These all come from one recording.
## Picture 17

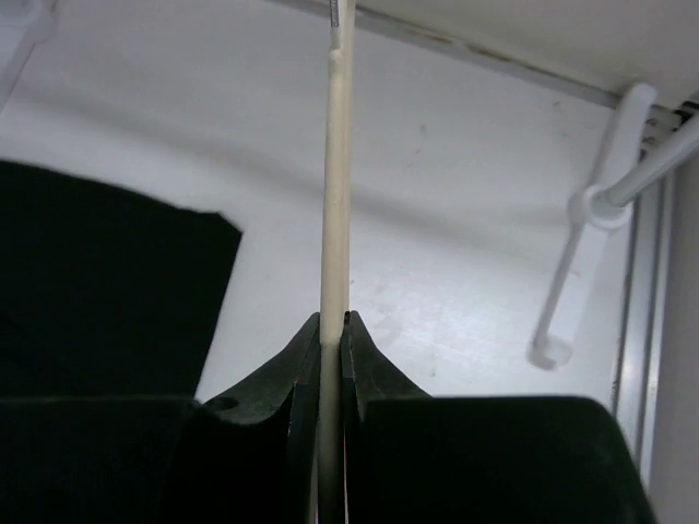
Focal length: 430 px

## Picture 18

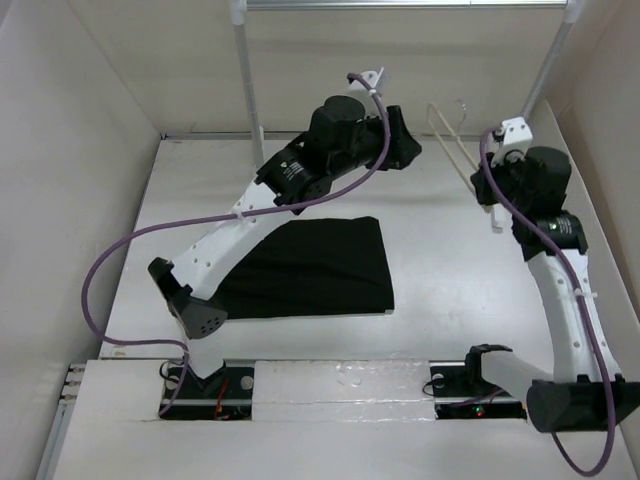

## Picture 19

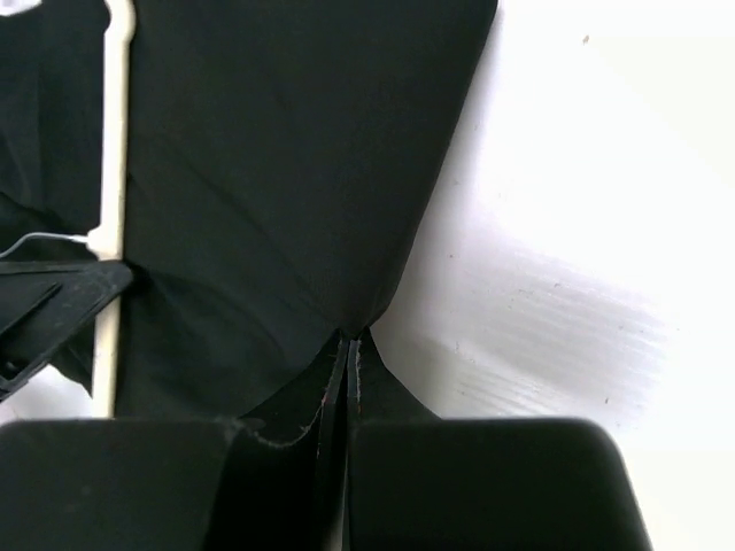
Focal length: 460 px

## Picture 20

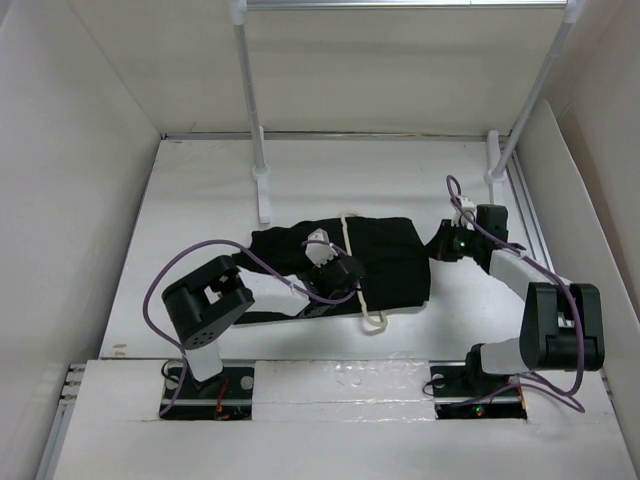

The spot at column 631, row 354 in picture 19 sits 6in from the camera.
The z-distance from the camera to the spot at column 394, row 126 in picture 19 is 7in.
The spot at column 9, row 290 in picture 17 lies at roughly 16in from the camera.
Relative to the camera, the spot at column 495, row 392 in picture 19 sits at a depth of 7in.
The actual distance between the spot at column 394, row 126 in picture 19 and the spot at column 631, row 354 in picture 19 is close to 5in.
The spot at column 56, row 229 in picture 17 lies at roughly 17in from the camera.
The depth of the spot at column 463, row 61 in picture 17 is 22in.
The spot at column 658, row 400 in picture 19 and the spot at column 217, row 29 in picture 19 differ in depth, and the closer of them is the spot at column 658, row 400 in picture 19.
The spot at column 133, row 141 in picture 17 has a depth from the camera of 19in.
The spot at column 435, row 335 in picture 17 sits 17in from the camera.
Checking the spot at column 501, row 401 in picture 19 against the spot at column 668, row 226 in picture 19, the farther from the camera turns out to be the spot at column 501, row 401 in picture 19.
